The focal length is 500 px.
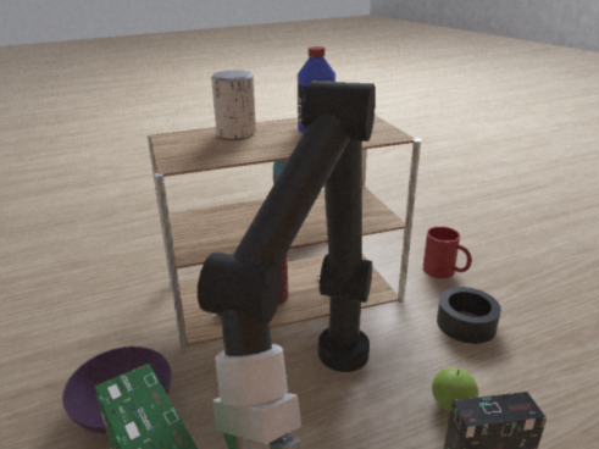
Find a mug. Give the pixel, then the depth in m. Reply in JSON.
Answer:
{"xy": [443, 253], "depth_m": 1.076}

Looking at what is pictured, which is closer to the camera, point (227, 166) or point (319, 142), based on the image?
point (319, 142)

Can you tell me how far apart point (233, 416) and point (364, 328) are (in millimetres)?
470

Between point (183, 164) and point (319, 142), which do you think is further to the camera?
point (183, 164)

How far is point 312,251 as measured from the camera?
1205 mm

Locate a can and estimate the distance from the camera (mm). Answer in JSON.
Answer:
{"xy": [234, 104], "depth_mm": 852}

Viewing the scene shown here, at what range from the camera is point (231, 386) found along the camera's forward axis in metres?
0.52

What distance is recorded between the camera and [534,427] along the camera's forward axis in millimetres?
593

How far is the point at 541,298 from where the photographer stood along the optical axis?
104.5 cm

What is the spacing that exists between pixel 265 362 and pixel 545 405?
1.717 ft

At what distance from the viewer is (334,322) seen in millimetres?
842

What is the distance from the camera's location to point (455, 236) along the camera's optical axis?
1.11 meters

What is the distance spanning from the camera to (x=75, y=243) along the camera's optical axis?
1248 millimetres

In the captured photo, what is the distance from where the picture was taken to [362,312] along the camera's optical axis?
3.295ft

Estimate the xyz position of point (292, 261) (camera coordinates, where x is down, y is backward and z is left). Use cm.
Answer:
(8.6, -115.9, 1.8)

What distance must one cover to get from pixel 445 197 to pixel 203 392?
3.053 ft

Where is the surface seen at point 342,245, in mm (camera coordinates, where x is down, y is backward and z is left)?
(31, -734, -61)

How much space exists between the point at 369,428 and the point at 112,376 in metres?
0.42
